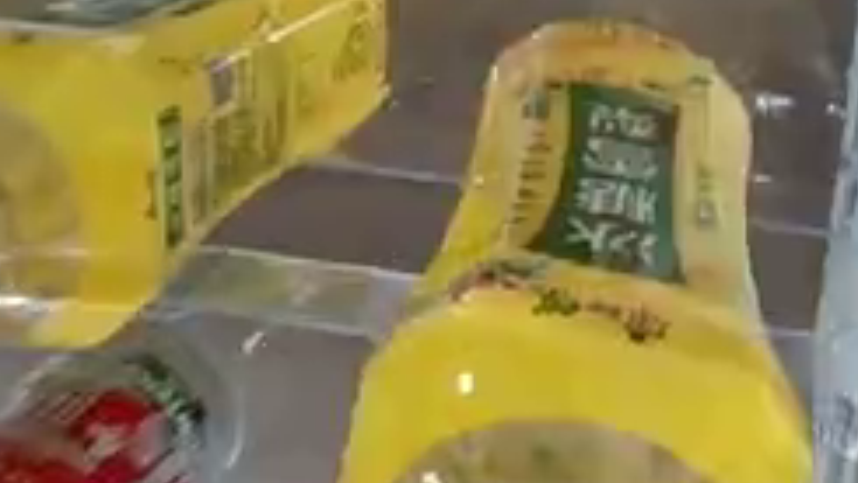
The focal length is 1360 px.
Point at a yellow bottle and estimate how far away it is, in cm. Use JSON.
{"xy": [36, 166], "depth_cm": 24.2}
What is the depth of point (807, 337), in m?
0.309
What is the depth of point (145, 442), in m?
0.308
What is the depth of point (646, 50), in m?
0.285
